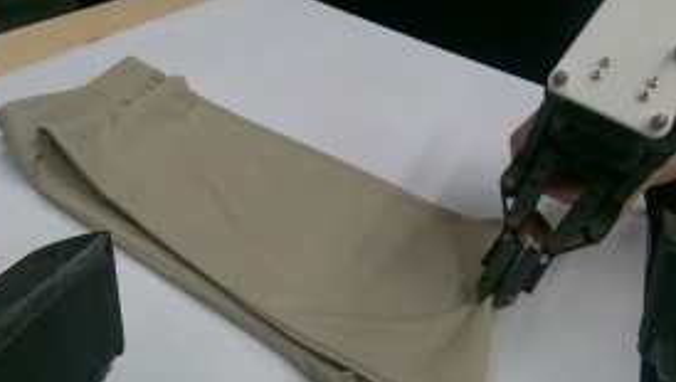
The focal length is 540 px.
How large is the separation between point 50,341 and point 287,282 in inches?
9.64

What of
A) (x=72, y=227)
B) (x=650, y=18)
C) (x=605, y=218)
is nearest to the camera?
(x=650, y=18)

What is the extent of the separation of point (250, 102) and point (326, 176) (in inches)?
4.57

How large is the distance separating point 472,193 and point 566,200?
0.10m

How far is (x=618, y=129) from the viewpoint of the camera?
26.0 centimetres

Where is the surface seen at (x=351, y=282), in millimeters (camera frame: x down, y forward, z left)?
(55, 321, -8)

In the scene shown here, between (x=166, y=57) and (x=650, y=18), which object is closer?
(x=650, y=18)

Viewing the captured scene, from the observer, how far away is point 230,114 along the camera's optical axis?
1.410 ft

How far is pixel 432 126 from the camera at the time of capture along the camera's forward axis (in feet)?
1.61

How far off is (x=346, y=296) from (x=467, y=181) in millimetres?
176

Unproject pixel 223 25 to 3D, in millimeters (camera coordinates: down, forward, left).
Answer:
(-174, 573, 122)

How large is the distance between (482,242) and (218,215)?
7.11 inches

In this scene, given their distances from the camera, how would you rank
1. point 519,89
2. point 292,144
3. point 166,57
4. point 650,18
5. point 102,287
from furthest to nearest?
1. point 519,89
2. point 166,57
3. point 292,144
4. point 650,18
5. point 102,287

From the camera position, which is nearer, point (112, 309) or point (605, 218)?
point (112, 309)

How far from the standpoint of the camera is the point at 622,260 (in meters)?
0.40

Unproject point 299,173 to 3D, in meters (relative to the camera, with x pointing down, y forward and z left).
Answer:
(-0.012, 0.392, 0.028)

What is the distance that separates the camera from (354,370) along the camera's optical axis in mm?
266

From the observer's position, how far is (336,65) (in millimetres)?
549

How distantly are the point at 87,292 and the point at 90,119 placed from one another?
0.34m

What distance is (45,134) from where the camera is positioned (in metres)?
0.34

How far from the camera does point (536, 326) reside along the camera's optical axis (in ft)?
1.08

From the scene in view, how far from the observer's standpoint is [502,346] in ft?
1.02

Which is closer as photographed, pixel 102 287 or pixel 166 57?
pixel 102 287
